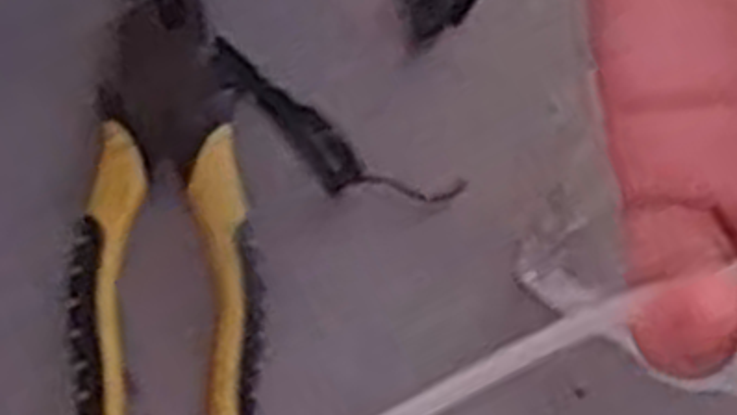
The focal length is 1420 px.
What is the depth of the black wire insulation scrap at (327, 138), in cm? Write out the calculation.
Opposite edges: (212, 42), (461, 192)
Actual size: about 9.7 cm
Size in pixels = sqrt((461 - 212)^2 + (192 - 42)^2) = 291 px
Depth = focal length * actual size / size in pixels = 1420 * 9.7 / 291 = 47.3 cm
